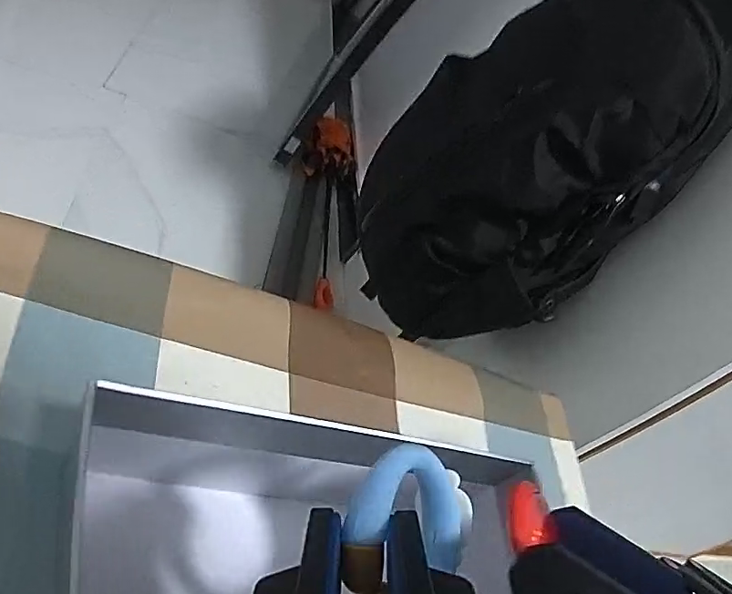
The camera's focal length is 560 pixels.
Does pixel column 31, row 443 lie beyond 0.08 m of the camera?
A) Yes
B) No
A
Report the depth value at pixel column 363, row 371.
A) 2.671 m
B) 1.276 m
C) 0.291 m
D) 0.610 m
C
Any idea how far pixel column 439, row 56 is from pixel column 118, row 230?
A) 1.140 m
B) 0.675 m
B
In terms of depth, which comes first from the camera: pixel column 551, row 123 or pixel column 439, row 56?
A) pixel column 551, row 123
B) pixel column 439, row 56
A
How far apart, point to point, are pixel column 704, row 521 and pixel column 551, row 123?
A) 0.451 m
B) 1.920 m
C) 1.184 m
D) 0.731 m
D
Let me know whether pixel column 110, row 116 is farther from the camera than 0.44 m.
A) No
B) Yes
B
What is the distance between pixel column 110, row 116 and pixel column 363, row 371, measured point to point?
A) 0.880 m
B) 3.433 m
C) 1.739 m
A
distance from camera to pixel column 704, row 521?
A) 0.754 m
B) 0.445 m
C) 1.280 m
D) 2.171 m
A
